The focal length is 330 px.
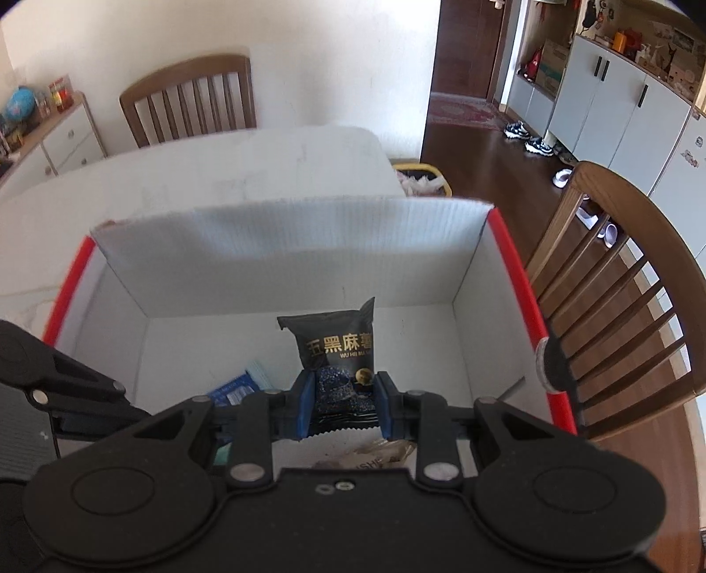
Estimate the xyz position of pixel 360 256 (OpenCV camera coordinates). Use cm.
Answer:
(1.0, -3.0, 22.2)

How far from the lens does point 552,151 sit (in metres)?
1.829

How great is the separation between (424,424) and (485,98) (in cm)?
318.0

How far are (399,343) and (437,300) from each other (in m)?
0.051

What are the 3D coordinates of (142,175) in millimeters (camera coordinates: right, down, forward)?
(-307, -191, 403)

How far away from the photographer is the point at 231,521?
0.042m

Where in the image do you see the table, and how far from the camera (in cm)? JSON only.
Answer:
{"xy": [220, 172], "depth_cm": 39.0}

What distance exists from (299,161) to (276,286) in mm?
232

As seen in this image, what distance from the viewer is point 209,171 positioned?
1.290 ft

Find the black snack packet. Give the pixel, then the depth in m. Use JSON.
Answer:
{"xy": [337, 347], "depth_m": 0.153}

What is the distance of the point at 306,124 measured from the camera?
3.498ft

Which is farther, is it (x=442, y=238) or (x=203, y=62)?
(x=203, y=62)

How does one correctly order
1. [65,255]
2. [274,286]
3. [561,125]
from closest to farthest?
[274,286], [65,255], [561,125]

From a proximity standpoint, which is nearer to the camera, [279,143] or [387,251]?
[387,251]

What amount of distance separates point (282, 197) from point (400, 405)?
1.007ft

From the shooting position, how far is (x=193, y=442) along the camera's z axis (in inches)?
2.59

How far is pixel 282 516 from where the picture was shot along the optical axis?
4.5 centimetres

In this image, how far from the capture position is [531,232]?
4.713 feet

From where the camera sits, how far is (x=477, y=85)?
7.421 ft
